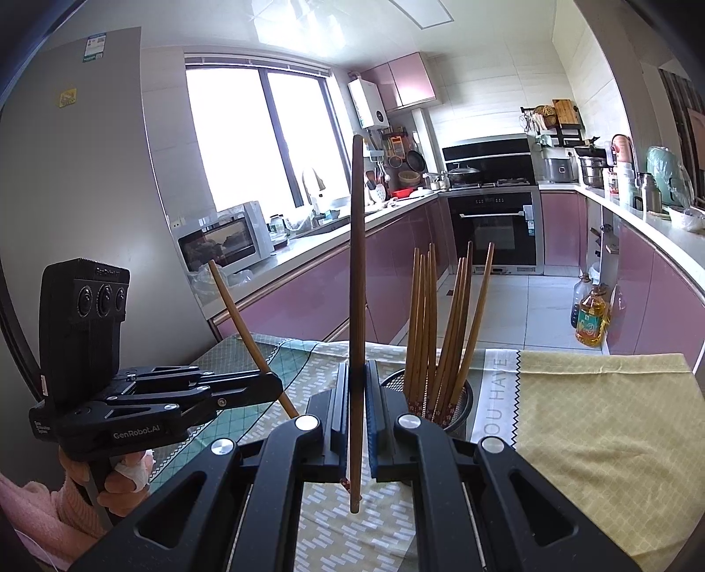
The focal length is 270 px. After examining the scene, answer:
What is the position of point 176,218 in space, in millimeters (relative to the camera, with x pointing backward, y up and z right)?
(-1053, 418, -856)

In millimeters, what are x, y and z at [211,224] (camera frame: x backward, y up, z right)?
(-850, 290, -511)

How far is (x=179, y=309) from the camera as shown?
0.555 metres

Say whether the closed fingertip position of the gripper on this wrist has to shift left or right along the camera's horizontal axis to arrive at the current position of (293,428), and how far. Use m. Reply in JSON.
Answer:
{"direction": "left", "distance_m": 0.020}

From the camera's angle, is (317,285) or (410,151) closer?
(317,285)

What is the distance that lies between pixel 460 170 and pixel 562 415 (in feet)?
7.921

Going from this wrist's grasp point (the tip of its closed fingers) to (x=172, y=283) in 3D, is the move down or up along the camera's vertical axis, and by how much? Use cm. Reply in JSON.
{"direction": "up", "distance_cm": 8.6}

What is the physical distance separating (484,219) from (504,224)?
183 mm

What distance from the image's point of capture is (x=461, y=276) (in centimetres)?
23.6

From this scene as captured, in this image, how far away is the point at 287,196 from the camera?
1756 mm

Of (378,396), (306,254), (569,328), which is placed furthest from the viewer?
(569,328)

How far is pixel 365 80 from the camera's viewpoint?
192.5 cm

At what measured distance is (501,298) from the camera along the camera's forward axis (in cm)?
183.0

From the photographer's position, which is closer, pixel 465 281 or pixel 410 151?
pixel 465 281

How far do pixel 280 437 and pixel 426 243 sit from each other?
206.9 cm

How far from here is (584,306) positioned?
1.077 meters

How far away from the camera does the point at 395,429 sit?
76 mm

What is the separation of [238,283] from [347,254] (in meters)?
0.576

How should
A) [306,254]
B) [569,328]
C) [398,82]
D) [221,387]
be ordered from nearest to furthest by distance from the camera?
1. [221,387]
2. [306,254]
3. [569,328]
4. [398,82]

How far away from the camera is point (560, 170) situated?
1.533 meters

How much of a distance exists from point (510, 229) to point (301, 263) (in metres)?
1.841

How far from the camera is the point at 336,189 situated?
2213mm

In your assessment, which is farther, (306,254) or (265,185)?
(265,185)

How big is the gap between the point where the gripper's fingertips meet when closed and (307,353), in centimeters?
36.4

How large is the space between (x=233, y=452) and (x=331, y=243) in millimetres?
1101

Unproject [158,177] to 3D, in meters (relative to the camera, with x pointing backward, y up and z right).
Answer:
(-0.937, 0.604, -0.928)

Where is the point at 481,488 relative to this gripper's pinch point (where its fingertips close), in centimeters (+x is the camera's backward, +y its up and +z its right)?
(7.3, -1.5, 3.5)
